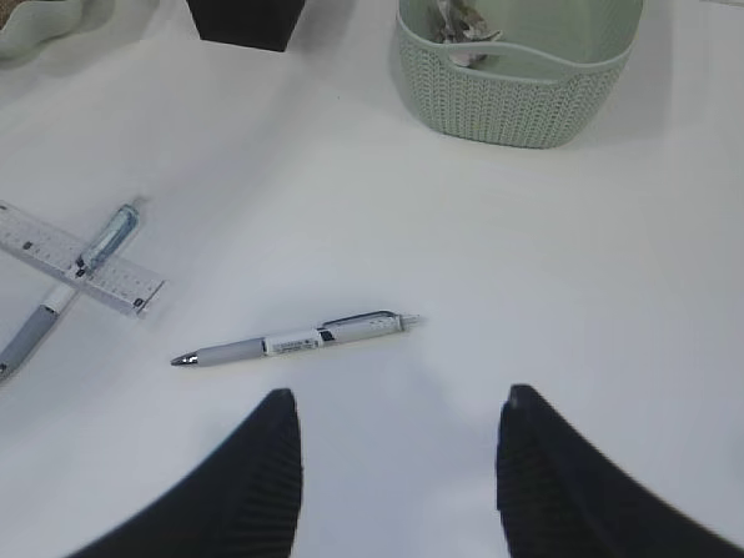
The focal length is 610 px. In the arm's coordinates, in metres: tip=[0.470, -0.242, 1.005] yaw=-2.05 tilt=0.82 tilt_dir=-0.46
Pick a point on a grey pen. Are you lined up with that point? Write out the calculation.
Grey pen: at (122, 224)
Spot straight below the gripper: (401, 484)
Offset right in the image ~ -0.182 m
Offset up in the image ~ 0.169 m
Image right, in the arm's axes = (cos(yaw), sin(yaw)) = (cos(-2.05), sin(-2.05)) = (-0.461, -0.887)
Image up, in the arm's axes = (-sin(yaw), cos(yaw)) = (0.887, -0.461)
Move = offset right * image right + offset up * image up = -0.182 * (-0.461, -0.887) + 0.169 * (0.887, -0.461) = (0.234, 0.084) m
Goal = tip + move = (0.470, -0.242) + (0.234, 0.084) = (0.704, -0.158) m
Distance to move = sqrt(0.234**2 + 0.084**2) = 0.249 m
Lined up (within 0.02 m)? 0.249 >= 0.02, so no
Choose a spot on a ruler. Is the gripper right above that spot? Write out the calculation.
Ruler: at (120, 283)
Spot straight below the gripper: (401, 484)
Offset right in the image ~ -0.176 m
Offset up in the image ~ 0.126 m
Image right, in the arm's axes = (cos(yaw), sin(yaw)) = (cos(-2.05), sin(-2.05)) = (-0.461, -0.887)
Image up, in the arm's axes = (-sin(yaw), cos(yaw)) = (0.887, -0.461)
Move = offset right * image right + offset up * image up = -0.176 * (-0.461, -0.887) + 0.126 * (0.887, -0.461) = (0.193, 0.098) m
Goal = tip + move = (0.470, -0.242) + (0.193, 0.098) = (0.663, -0.144) m
Distance to move = sqrt(0.193**2 + 0.098**2) = 0.216 m
Lined up (within 0.02 m)? 0.216 >= 0.02, so no
